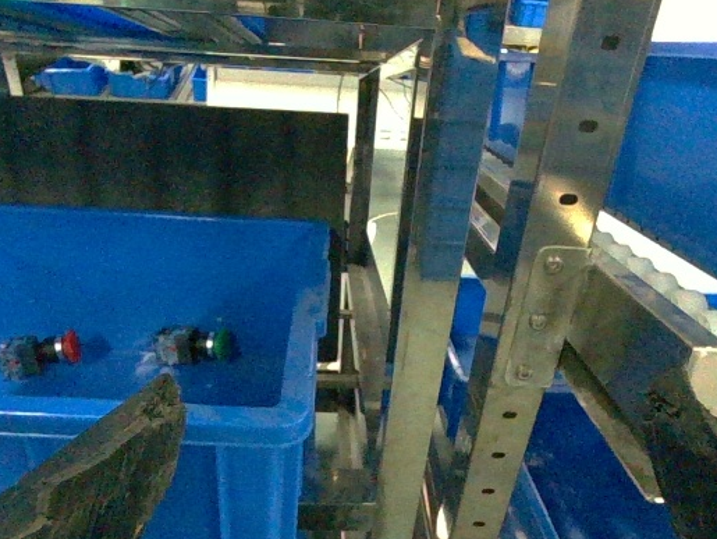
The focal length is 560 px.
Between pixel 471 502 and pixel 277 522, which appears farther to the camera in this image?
pixel 471 502

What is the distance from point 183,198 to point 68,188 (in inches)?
4.79

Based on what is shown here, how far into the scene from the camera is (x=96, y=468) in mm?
74

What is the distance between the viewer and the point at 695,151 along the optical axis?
47.0 cm

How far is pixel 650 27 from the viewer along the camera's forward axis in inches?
12.38

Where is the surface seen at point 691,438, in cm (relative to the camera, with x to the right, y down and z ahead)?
(5.2, 2.6, 8.6)

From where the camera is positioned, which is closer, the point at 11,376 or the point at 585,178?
the point at 585,178

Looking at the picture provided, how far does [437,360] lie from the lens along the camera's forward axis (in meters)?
0.398

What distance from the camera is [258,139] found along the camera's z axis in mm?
585

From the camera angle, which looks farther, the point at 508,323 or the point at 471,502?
the point at 471,502

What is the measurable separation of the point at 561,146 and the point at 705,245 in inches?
7.58

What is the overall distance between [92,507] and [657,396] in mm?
94

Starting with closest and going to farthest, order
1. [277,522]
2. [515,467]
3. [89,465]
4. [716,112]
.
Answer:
[89,465] < [277,522] < [716,112] < [515,467]

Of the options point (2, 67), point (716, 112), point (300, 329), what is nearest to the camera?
point (300, 329)

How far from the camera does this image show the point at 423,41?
30.8 cm

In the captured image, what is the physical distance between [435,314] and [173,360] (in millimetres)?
353

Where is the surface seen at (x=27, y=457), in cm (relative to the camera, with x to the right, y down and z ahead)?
(-17.3, 9.8, 29.3)

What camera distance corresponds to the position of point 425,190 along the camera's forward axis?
1.102 ft

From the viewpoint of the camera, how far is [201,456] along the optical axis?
298 millimetres

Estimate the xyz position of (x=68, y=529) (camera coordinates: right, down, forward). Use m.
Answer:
(-0.035, 0.032, 0.068)

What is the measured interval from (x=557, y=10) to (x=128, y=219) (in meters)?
0.458

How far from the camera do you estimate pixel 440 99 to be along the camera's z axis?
310 millimetres

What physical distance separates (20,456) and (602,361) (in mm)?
358
